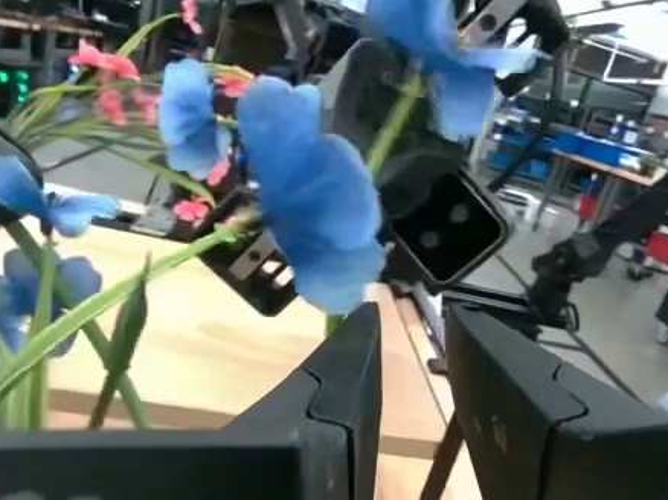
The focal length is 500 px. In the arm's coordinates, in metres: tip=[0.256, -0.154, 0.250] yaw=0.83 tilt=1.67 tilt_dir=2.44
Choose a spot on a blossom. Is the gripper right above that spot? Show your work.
Blossom: pixel (2, 185)
Spot straight below the gripper: below the image
Gap right in the image ≈ -0.107 m
Gap up in the image ≈ 0.022 m
Image right, in the arm's axes = (cos(yaw), sin(yaw)) = (cos(0.83), sin(0.83)) = (0.675, 0.738)
Image up, in the arm's axes = (-sin(yaw), cos(yaw)) = (-0.738, 0.675)
Move = gap right × image right + gap up × image up = -0.107 × (0.675, 0.738) + 0.022 × (-0.738, 0.675) = (-0.088, -0.064) m
New position = tip + move = (0.256, -0.154) + (-0.088, -0.064) = (0.168, -0.218) m
Length of the move = √((-0.088)² + (-0.064)²) = 0.109 m
Lined up (within 0.02 m)? 0.109 ≥ 0.02, so no
